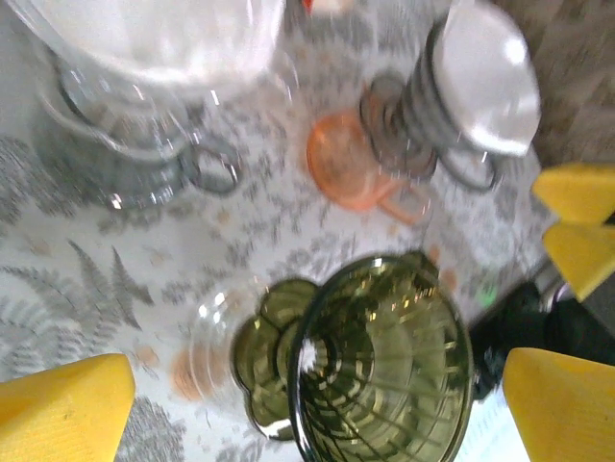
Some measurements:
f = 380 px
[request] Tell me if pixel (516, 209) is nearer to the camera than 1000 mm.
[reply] yes
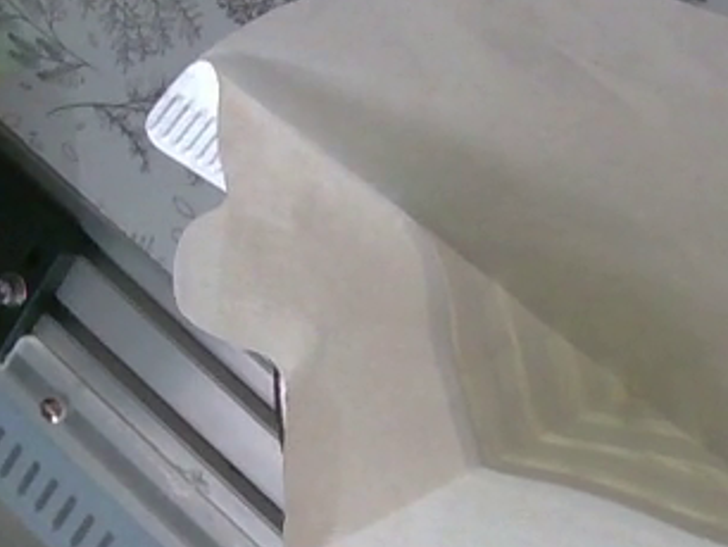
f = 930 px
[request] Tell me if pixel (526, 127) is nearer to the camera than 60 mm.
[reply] no
